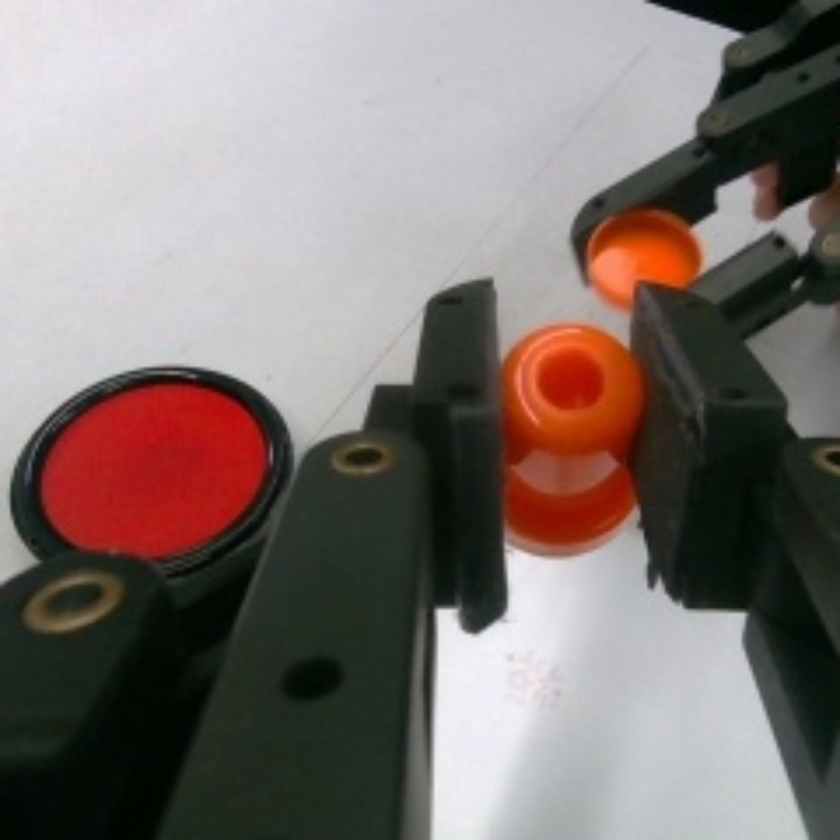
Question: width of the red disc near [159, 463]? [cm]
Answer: Something like 5.5 centimeters.

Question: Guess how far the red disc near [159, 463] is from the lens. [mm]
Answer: It's about 199 millimeters away.

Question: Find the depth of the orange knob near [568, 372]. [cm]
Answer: Roughly 10.0 centimeters.

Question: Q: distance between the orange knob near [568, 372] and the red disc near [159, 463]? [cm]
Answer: ~14.2 centimeters

